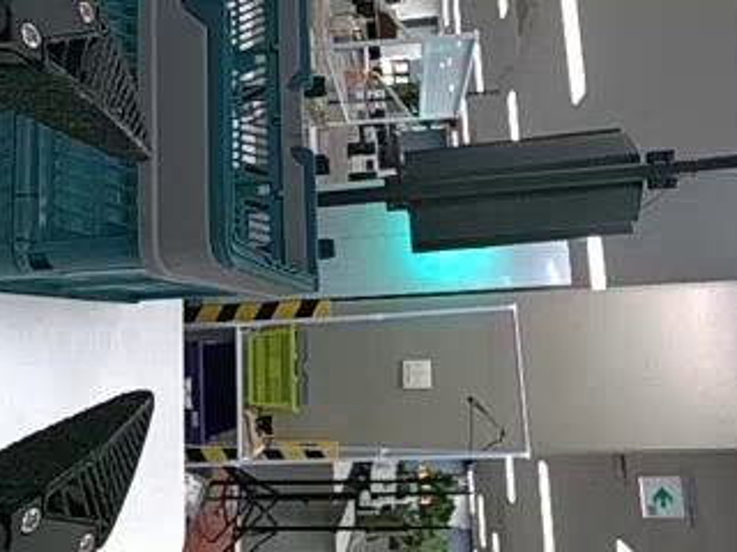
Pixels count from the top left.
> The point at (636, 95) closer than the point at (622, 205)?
No.
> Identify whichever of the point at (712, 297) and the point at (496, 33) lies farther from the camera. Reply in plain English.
The point at (496, 33).
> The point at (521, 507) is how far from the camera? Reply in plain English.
Estimated at 4.78 m.
